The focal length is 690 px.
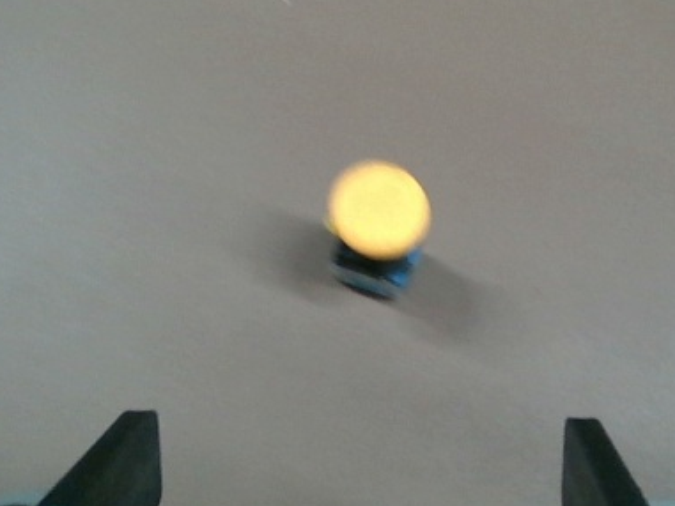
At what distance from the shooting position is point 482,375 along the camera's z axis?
32.6 centimetres

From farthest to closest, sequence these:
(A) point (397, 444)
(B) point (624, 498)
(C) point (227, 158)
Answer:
1. (C) point (227, 158)
2. (A) point (397, 444)
3. (B) point (624, 498)

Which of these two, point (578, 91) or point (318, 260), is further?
point (578, 91)

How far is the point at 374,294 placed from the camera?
339 mm

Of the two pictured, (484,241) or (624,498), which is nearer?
(624,498)

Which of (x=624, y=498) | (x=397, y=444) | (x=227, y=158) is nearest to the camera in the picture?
(x=624, y=498)

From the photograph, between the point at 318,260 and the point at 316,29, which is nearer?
the point at 318,260

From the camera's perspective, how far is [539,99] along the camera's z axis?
1.212ft

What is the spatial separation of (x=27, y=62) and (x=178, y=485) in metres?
0.235

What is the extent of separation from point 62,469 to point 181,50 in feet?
0.714

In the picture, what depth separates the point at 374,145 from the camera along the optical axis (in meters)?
0.362

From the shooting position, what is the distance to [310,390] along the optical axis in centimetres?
32.6

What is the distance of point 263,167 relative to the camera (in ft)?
1.181

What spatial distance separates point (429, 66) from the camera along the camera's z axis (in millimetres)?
376

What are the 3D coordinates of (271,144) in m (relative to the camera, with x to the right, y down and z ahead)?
(-0.034, -0.058, 0.364)

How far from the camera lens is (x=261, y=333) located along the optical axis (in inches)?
13.17

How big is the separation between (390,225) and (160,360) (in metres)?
0.132

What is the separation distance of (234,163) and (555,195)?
0.554 ft

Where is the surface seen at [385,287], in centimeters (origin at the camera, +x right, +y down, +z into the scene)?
(2.3, 1.6, 32.3)

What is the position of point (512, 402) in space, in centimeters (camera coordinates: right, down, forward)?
(8.3, 7.0, 32.2)

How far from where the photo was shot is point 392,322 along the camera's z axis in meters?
0.335

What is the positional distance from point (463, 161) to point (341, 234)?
0.111m

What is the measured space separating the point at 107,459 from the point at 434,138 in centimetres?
26.7
